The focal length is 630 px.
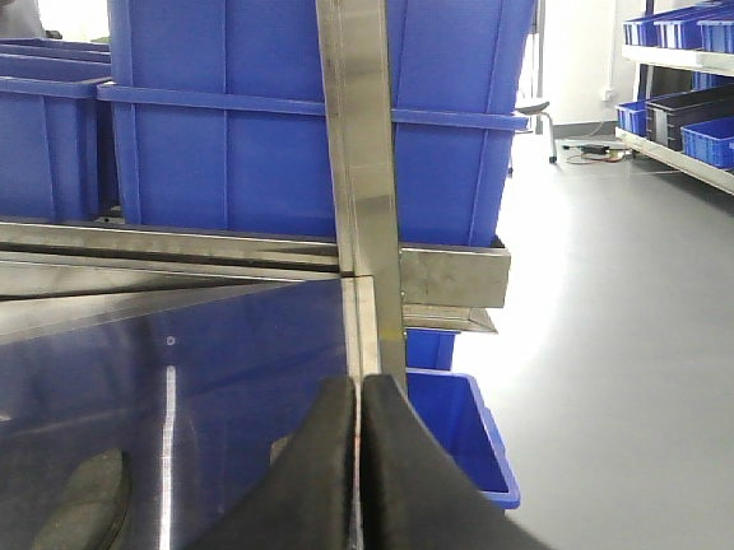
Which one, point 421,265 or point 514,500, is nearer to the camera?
point 421,265

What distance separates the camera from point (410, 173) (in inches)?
28.72

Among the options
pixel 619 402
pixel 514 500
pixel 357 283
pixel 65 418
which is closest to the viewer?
pixel 65 418

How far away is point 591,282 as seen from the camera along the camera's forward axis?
263.6cm

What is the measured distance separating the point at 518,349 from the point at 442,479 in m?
2.156

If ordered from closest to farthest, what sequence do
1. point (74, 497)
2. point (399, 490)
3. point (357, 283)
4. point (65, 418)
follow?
point (399, 490)
point (74, 497)
point (65, 418)
point (357, 283)

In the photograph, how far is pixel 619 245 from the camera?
300.0cm

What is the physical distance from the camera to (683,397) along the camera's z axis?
1.840 m

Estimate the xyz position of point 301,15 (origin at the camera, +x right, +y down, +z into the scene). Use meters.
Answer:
(-0.069, -0.274, 0.660)

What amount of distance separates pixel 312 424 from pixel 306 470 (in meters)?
0.017

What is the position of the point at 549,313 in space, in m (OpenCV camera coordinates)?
(0.691, 0.147, 2.400)

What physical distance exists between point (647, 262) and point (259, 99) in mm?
2493

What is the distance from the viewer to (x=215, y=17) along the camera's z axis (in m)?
0.659

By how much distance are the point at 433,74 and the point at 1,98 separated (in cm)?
47.4

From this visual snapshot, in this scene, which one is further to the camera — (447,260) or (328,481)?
(447,260)

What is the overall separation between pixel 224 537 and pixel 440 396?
1.253m

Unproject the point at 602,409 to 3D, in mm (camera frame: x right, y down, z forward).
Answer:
(669, 383, 1820)

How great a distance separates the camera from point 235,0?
0.653 metres

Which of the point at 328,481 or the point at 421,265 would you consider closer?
the point at 328,481

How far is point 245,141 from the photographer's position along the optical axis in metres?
0.708

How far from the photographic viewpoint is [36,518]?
360mm

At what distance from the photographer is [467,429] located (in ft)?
4.113

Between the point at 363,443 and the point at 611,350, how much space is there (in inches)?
86.09
